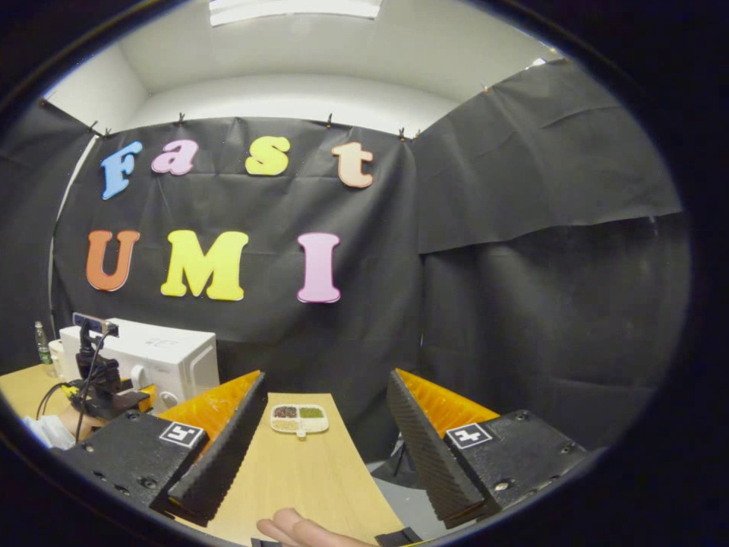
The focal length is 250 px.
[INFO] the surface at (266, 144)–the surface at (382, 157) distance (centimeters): 54
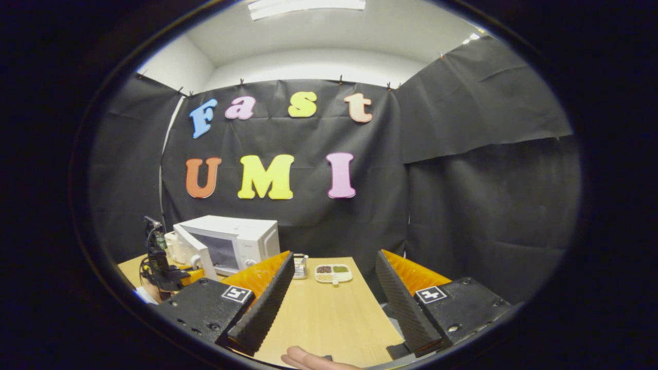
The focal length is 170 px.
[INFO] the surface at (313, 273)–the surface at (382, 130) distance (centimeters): 101
